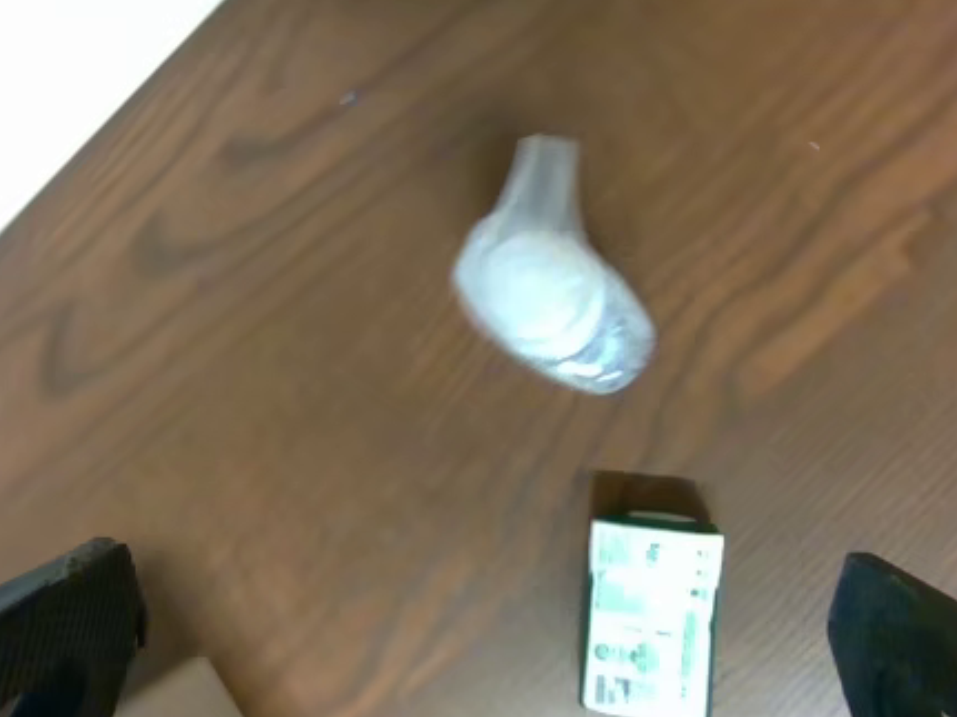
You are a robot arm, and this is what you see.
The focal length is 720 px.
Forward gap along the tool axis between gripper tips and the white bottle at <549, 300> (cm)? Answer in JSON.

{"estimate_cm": 13.1}

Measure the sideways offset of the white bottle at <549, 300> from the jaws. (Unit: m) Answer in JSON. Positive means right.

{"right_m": 0.021}

